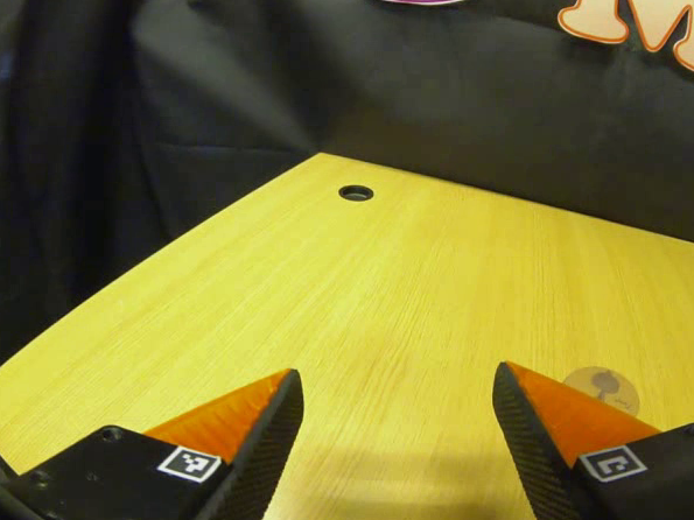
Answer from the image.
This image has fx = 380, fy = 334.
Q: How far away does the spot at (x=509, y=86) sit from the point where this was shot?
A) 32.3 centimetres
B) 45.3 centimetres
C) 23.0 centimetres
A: B) 45.3 centimetres
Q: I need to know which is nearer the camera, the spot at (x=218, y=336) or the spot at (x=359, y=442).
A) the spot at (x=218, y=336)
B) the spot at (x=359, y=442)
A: B) the spot at (x=359, y=442)
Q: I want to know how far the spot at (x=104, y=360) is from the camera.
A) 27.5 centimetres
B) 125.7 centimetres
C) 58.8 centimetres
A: A) 27.5 centimetres
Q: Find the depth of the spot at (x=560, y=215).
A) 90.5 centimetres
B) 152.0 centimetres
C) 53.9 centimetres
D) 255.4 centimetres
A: C) 53.9 centimetres
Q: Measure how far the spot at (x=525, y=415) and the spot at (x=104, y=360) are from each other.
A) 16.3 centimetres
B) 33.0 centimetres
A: B) 33.0 centimetres
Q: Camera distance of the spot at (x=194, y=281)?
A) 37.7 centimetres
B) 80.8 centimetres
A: A) 37.7 centimetres
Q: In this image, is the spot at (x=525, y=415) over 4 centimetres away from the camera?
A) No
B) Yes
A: B) Yes
